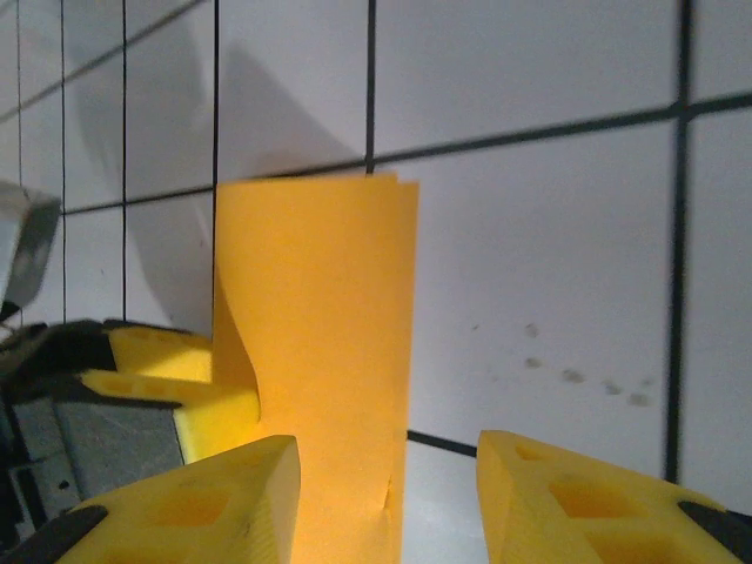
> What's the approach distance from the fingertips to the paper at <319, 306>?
about 99 millimeters
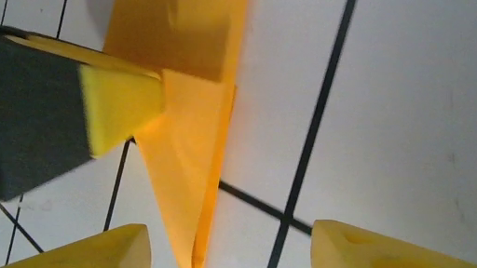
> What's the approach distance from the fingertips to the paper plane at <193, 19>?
about 108 millimeters
